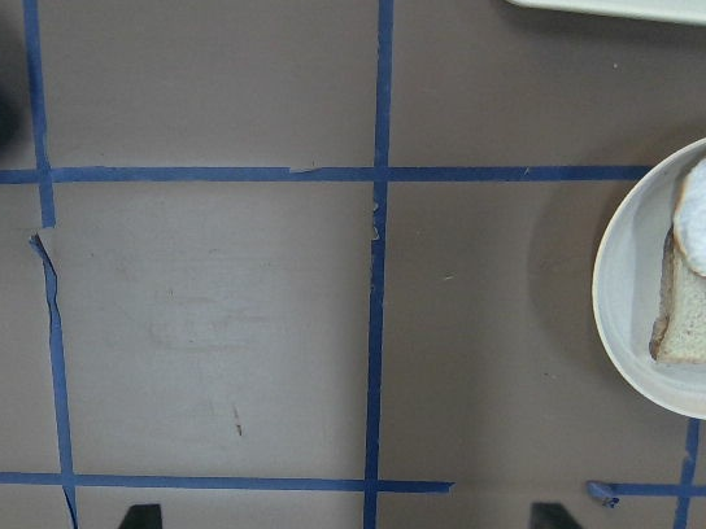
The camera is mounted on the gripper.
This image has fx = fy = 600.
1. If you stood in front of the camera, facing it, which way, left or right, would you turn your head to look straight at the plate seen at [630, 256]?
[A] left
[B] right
A
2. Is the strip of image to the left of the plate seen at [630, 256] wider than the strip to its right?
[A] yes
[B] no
A
